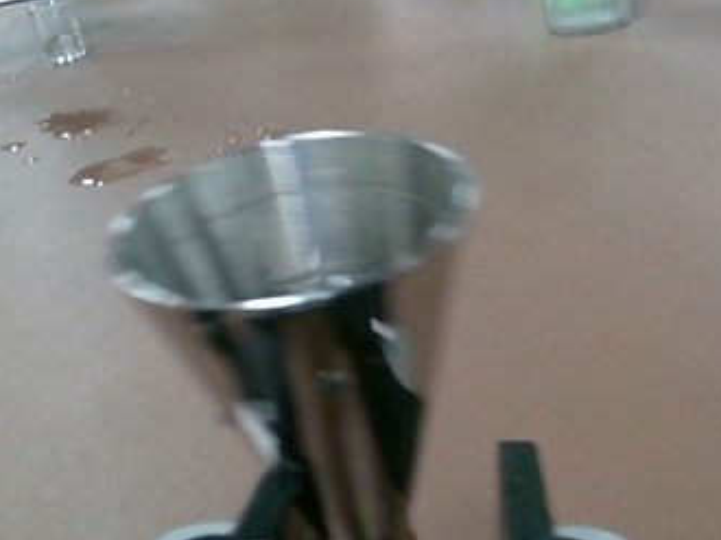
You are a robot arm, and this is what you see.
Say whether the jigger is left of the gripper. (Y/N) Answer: Y
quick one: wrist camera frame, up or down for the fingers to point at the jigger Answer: up
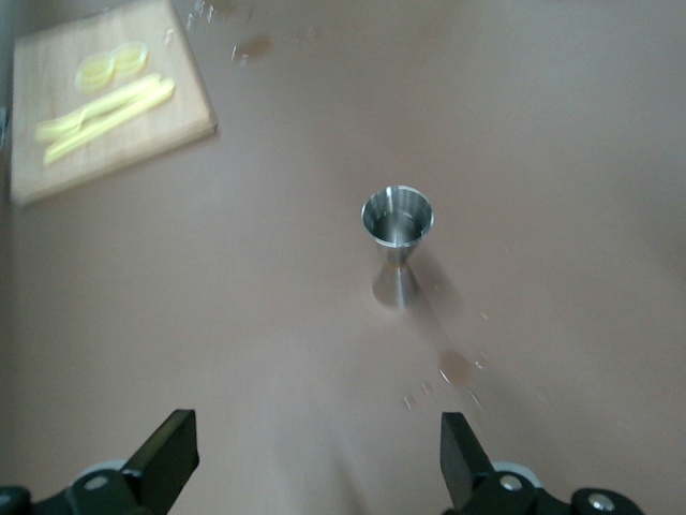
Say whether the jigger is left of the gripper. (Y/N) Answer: N
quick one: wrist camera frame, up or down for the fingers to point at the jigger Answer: up
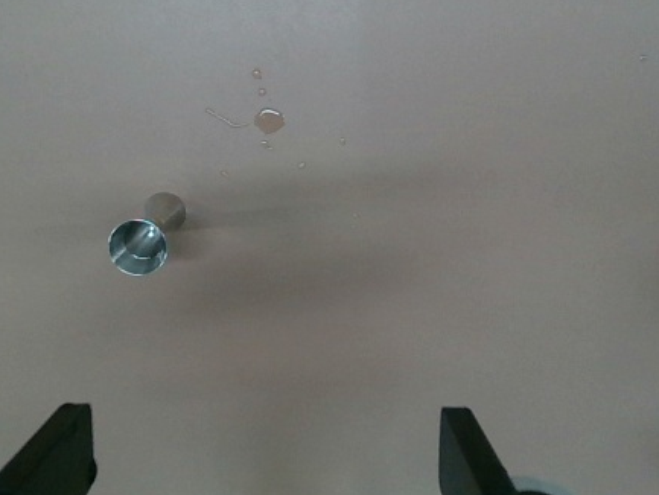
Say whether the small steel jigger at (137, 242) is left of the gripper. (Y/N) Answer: Y
